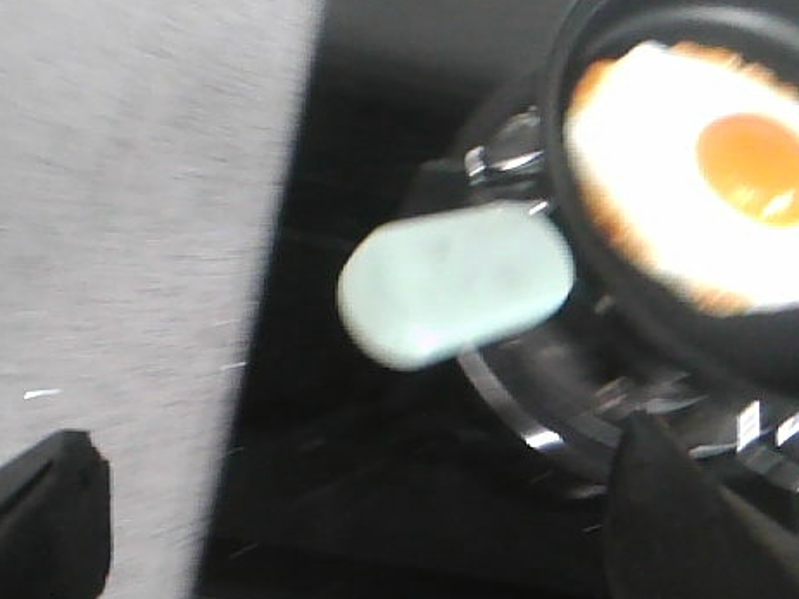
Would the pale green handle make it through a 0.025 meters-wide passage? (yes/no) no
I'd like to know which is nearer the camera: the pale green handle or the fried egg. the pale green handle
what depth is the pan at
Round it. 0.27 meters
